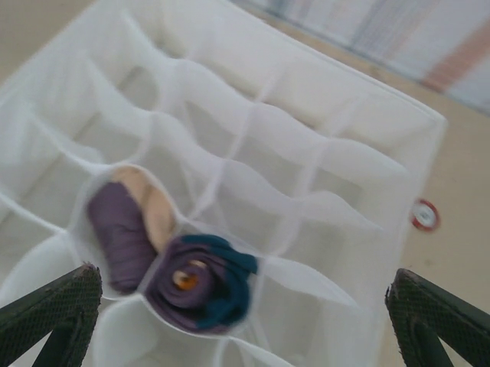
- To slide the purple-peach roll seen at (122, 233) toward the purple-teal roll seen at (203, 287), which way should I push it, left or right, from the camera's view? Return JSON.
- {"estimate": "right"}
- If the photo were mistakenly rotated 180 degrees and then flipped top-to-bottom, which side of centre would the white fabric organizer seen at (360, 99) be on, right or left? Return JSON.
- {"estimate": "left"}
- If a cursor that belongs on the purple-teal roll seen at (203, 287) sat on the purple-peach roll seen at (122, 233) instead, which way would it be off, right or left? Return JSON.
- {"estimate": "left"}
